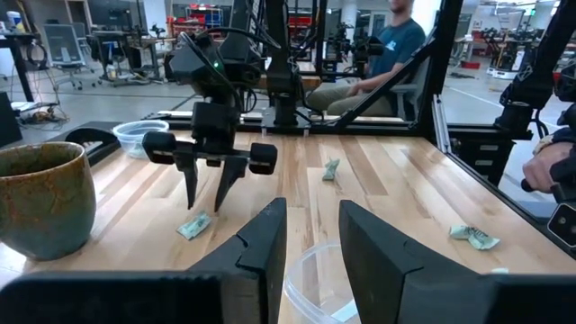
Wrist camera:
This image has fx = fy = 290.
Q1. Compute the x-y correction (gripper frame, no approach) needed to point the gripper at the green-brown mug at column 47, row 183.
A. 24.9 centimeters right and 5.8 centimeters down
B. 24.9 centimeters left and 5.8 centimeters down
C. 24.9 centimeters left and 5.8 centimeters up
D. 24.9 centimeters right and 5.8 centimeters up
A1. B

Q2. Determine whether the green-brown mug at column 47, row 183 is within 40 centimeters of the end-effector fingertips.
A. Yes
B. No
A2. A

